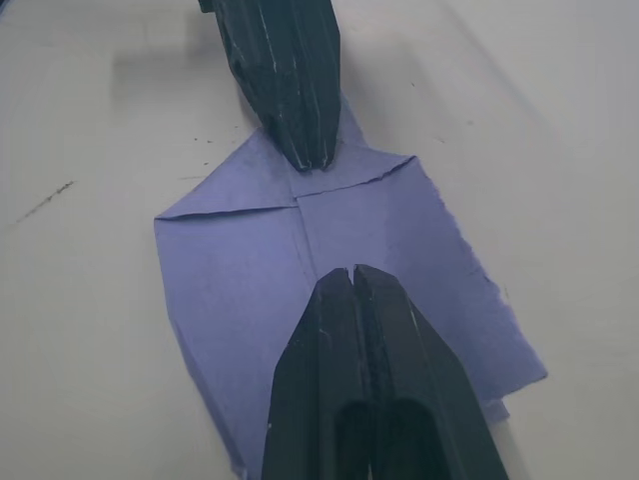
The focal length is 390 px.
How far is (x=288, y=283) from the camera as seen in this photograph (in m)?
0.105

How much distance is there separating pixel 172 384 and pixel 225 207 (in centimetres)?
5.0

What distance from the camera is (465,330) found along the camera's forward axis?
95mm

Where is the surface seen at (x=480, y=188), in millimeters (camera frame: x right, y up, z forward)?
(58, 18, 138)

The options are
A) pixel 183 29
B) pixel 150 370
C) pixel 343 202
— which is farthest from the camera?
pixel 183 29

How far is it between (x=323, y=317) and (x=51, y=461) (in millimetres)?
67

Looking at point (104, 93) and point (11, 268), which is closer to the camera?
point (11, 268)

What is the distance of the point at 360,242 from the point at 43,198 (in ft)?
0.310

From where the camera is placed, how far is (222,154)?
0.427 feet

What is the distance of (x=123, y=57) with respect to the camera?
0.151 metres

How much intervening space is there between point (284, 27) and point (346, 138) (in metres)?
0.044

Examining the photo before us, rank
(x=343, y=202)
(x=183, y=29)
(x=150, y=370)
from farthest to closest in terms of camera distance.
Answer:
(x=183, y=29) → (x=343, y=202) → (x=150, y=370)

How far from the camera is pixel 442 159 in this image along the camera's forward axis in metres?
0.143

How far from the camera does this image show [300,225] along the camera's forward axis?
115 millimetres

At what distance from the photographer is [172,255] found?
0.345 feet

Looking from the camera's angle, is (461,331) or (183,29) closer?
(461,331)

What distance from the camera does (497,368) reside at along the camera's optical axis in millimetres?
89

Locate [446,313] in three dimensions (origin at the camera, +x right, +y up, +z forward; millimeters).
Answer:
(32, -19, 98)

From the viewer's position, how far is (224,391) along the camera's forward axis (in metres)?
0.089

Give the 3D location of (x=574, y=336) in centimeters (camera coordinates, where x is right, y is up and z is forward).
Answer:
(7.3, -2.8, 11.0)
